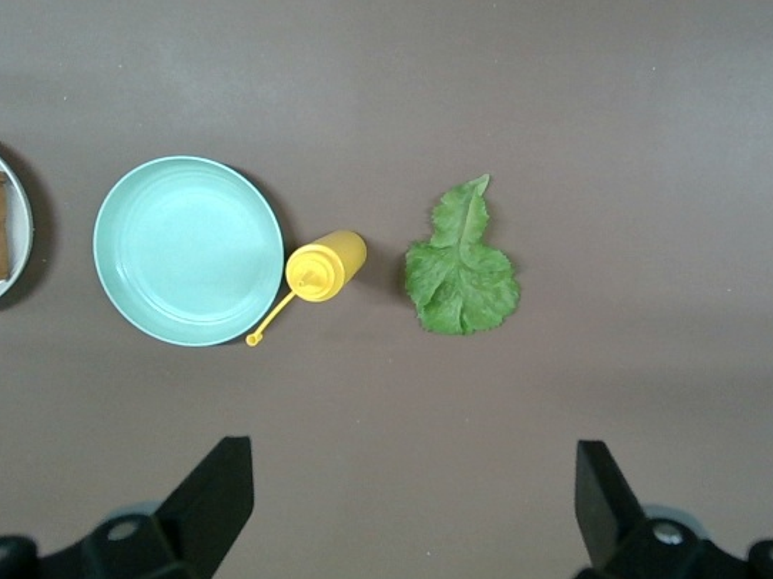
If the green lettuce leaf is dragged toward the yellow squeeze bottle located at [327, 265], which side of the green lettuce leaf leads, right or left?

left

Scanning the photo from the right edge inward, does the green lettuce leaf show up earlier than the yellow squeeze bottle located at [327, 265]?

yes

